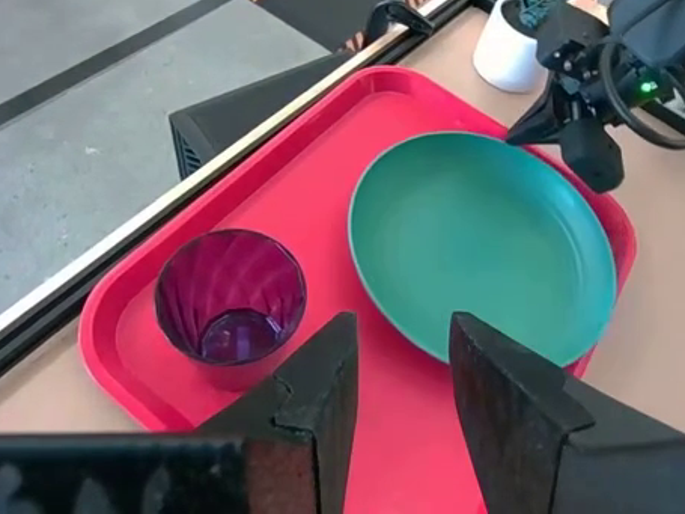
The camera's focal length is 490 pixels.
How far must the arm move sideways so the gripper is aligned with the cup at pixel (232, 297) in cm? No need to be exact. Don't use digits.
left eleven centimetres
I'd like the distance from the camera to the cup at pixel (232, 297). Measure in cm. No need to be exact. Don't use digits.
thirty-eight centimetres
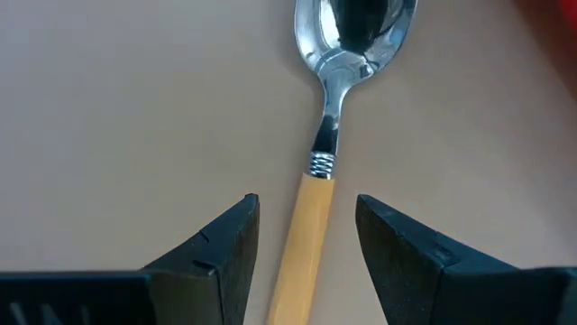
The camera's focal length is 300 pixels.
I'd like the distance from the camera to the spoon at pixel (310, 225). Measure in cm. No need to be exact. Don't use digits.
twelve centimetres
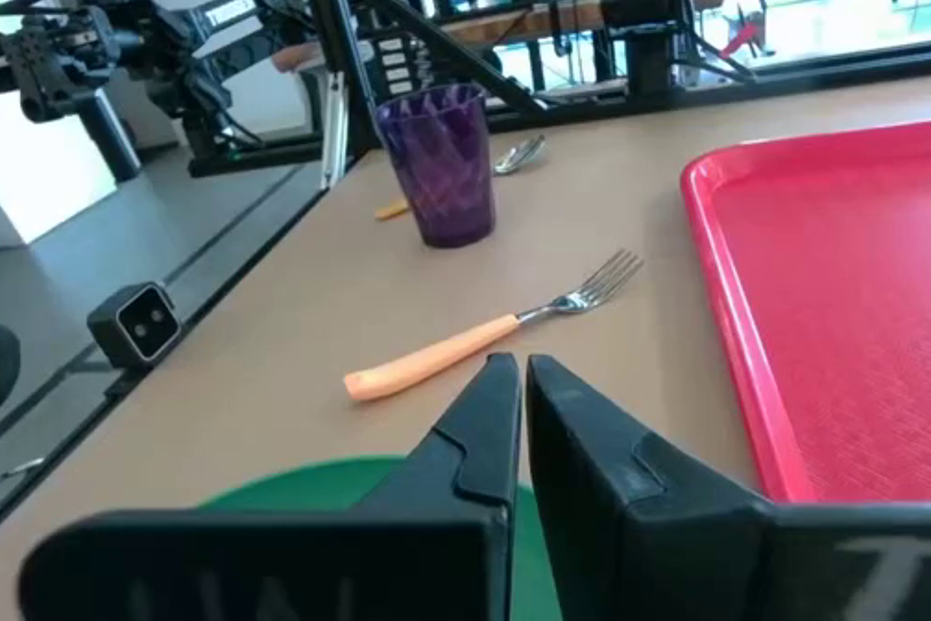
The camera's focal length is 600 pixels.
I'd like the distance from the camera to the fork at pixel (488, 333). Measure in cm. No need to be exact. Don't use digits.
thirty-seven centimetres
